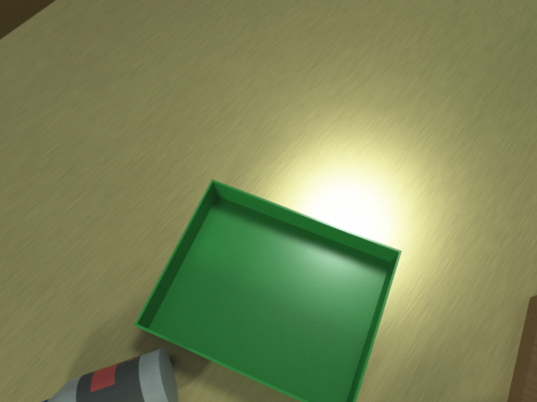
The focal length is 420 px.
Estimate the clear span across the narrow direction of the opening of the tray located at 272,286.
136 mm
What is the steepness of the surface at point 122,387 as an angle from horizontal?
8 deg
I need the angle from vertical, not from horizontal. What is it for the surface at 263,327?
90 deg
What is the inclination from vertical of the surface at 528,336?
0 deg
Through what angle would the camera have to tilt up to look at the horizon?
66 deg
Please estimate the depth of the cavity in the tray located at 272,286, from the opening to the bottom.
31 mm
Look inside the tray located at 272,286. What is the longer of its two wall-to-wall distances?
174 mm
